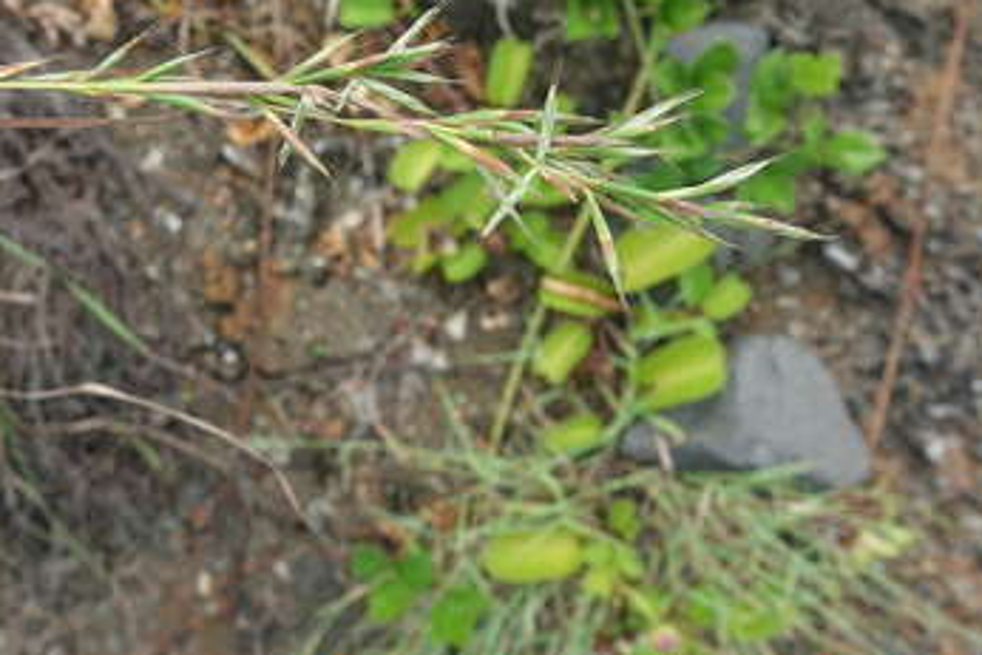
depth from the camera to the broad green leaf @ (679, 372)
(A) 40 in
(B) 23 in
B
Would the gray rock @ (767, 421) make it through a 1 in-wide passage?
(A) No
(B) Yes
A
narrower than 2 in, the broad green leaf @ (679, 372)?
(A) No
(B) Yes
B
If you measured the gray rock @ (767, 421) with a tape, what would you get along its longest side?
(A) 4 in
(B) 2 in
A
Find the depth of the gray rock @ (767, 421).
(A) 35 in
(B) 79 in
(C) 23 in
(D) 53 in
C
